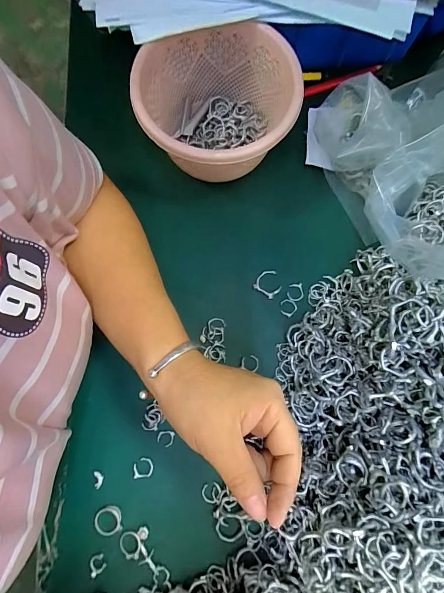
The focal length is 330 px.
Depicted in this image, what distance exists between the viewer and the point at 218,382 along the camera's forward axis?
0.708ft

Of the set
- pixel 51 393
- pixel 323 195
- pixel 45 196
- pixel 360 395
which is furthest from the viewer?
pixel 323 195

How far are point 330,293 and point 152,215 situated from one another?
22.9cm

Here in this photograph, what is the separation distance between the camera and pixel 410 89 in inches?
14.50

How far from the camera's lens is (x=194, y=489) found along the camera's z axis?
0.308 m

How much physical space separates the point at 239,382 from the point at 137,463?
0.535 ft

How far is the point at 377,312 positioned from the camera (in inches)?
10.62

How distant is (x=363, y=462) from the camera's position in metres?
0.249

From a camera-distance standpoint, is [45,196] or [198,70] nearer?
[45,196]

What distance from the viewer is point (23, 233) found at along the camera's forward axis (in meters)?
0.190

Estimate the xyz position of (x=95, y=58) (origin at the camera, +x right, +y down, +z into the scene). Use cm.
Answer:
(-18.0, -33.7, 47.4)

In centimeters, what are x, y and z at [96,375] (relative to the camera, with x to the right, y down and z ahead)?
(-11.6, 7.3, 30.9)

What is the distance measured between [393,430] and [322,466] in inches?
2.59

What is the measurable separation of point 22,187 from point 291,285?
250mm

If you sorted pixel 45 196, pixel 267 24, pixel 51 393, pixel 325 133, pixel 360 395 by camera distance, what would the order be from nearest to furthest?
pixel 45 196, pixel 51 393, pixel 360 395, pixel 267 24, pixel 325 133

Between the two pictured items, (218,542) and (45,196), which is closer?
(45,196)

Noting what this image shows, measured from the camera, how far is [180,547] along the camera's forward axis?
0.296 m

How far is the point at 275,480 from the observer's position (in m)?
0.205

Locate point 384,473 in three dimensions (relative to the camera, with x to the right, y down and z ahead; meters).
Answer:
(0.113, 0.123, 0.232)

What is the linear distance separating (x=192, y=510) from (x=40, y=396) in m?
0.177

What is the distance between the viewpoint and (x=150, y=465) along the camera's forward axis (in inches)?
12.23

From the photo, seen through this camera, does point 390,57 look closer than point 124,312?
No
